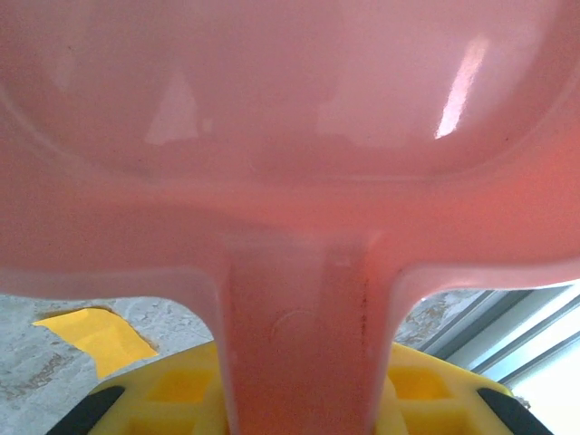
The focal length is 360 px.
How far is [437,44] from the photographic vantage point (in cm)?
7.1

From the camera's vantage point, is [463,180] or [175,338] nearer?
[463,180]

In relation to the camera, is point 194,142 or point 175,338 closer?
point 194,142

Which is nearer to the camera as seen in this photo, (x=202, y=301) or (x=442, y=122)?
(x=202, y=301)

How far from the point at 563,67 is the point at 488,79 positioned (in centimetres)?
1.4

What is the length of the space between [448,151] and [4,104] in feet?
0.297

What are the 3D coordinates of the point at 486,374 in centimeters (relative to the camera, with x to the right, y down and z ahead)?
(12.7, 10.4, 23.3)

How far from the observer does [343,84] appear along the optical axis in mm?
73

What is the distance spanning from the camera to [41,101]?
2.78 inches

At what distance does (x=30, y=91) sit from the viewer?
2.76 inches

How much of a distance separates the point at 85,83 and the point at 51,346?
16.9 cm

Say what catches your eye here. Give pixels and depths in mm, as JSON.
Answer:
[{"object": "dustpan", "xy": [290, 136], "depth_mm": 75}]

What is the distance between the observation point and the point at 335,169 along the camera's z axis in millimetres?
75

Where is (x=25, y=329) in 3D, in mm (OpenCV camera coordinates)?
(-132, 55, 172)

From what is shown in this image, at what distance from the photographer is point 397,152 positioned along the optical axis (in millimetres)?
76

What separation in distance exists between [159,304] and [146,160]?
0.355ft

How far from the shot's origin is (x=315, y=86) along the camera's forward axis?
0.237 feet

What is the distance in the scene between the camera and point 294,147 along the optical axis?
7.5 centimetres
